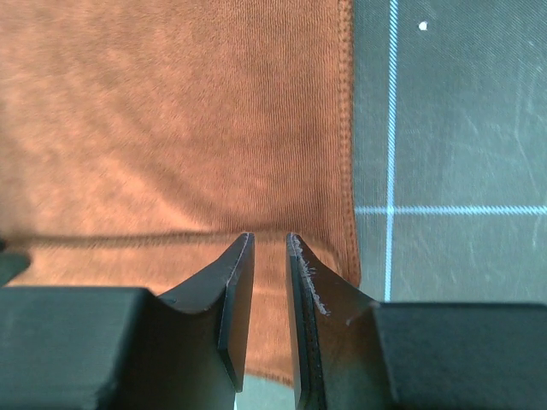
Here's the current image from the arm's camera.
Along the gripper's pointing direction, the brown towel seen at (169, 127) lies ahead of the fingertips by 0.074 meters.
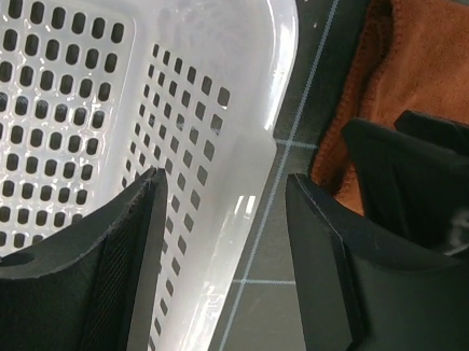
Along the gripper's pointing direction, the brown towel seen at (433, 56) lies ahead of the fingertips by 0.120 meters.
